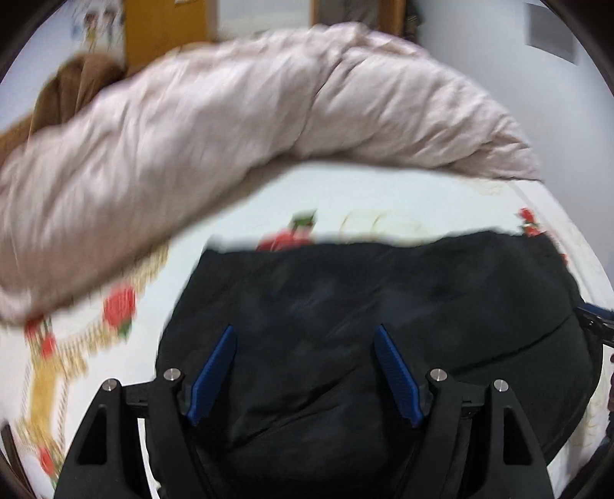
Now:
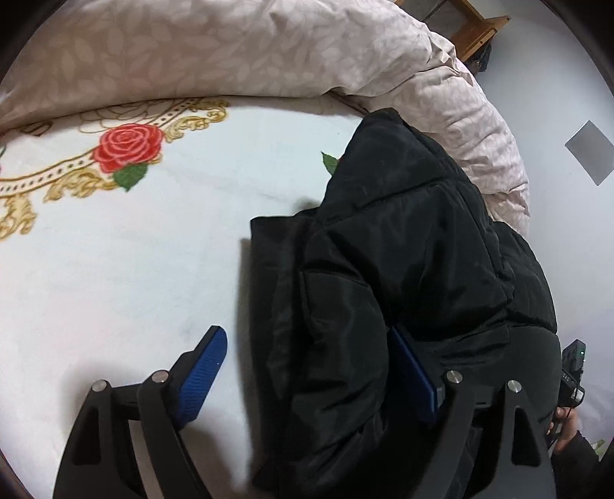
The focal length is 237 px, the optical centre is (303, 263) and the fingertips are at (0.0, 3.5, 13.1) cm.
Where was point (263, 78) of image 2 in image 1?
[178, 211]
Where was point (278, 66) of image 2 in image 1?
[178, 199]
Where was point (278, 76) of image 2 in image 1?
[186, 203]
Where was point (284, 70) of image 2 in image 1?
[185, 197]
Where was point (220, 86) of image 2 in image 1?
[156, 235]
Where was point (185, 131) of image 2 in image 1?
[145, 285]
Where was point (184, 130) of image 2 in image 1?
[145, 284]
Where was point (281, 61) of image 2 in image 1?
[176, 195]
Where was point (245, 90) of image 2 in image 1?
[173, 226]
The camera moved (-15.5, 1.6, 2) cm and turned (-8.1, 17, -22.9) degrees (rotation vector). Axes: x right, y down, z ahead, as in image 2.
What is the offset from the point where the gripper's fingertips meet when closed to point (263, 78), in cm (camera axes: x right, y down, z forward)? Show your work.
Match in image 1: (178, 211)
Lens distortion: too large to triangulate
Depth by eye ≈ 19.3 cm
Right of the camera ≈ -4.3 cm
Down from the camera ≈ -19.9 cm
Offset = (right, down, depth) - fingertips = (-4.3, -19.9, 19.3) - (0.0, 3.5, 13.1) = (-4.3, -23.4, 6.2) cm
Between the fingers? no
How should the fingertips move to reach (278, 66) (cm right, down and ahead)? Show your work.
Match in image 1: (178, 199)
Lens distortion: too large to triangulate
Depth by eye ≈ 18.2 cm
Right of the camera ≈ -2.7 cm
Down from the camera ≈ -20.7 cm
Offset = (right, down, depth) - fingertips = (-2.7, -20.7, 18.2) - (0.0, 3.5, 13.1) = (-2.7, -24.2, 5.1) cm
Between the fingers? no
